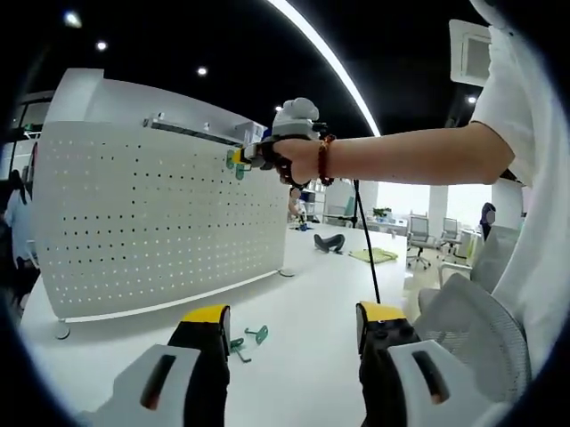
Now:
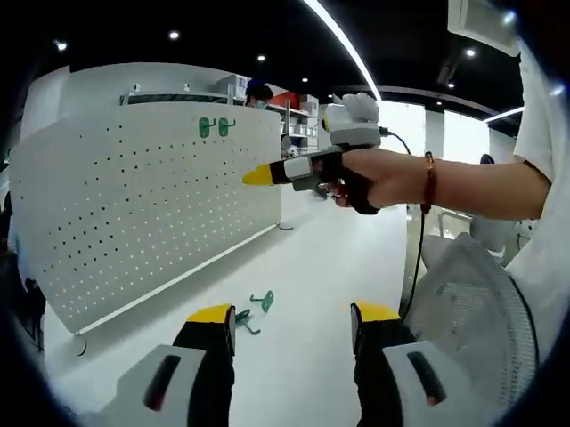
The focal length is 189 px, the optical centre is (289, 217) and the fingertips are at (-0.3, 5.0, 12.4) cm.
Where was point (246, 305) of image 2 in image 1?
[240, 335]
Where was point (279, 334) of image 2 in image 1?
[272, 367]
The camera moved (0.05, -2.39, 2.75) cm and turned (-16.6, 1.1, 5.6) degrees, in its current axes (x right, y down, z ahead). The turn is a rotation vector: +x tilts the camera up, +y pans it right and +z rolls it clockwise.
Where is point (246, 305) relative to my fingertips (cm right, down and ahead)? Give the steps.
Same point in image 1: (240, 335)
Lens distortion: too large to triangulate
Depth ≈ 31.1 cm
Right of the camera ≈ -7.8 cm
Down from the camera ≈ 15.9 cm
Offset = (right, down, depth) - fingertips = (-7.8, 15.9, 31.1) - (-0.3, 5.0, 12.4) = (-7.5, 10.9, 18.7) cm
Is that point where the fingertips would close? no
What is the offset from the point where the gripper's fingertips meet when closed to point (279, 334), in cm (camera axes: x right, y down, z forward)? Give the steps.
Same point in image 1: (272, 367)
Lens distortion: too large to triangulate
Depth ≈ 25.3 cm
Right of the camera ≈ -1.6 cm
Down from the camera ≈ 18.3 cm
Offset = (right, down, depth) - fingertips = (-1.6, 18.3, 25.3) - (-0.3, 5.0, 12.4) = (-1.3, 13.3, 12.9) cm
Is that point where the fingertips would close? no
